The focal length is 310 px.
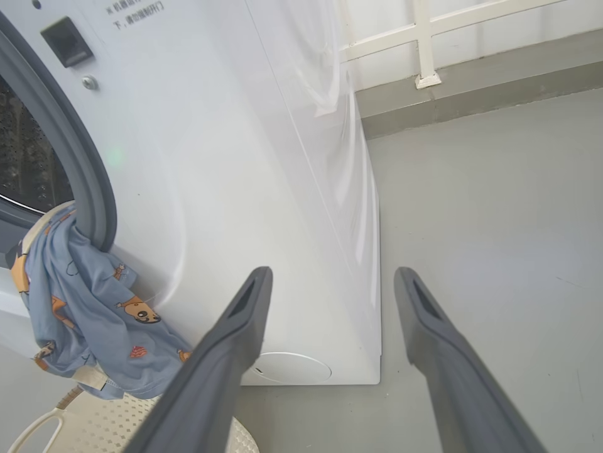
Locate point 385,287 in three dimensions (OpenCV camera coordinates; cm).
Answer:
(13.4, 9.6, 47.9)

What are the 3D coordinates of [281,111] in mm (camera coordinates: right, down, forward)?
(-12, -67, 181)

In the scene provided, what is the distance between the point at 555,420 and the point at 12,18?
0.524 meters

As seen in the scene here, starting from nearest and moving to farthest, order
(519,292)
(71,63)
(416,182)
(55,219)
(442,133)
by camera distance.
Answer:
(71,63), (55,219), (519,292), (416,182), (442,133)

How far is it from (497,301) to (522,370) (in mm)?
94

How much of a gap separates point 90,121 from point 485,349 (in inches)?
17.54

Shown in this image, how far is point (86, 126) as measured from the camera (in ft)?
0.652

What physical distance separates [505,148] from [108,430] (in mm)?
837

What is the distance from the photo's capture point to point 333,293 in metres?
0.242

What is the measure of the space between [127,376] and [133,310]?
0.199ft

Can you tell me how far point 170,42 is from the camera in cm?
13.6

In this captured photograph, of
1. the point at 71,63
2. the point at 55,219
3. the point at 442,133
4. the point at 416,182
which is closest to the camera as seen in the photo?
the point at 71,63

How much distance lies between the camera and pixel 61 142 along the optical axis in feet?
0.679

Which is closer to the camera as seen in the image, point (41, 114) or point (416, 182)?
point (41, 114)

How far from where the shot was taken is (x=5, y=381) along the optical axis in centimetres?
65.7

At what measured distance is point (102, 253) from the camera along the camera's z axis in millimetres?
284

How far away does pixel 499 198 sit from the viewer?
52.0 centimetres

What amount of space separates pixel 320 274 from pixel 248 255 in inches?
2.13

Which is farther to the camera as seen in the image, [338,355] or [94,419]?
[94,419]

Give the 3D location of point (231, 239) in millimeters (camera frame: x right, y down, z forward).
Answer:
(-48, 9, 218)

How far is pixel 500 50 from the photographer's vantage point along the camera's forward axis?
761 millimetres

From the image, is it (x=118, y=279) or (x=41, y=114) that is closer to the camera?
(x=41, y=114)

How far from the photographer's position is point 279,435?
0.382 m
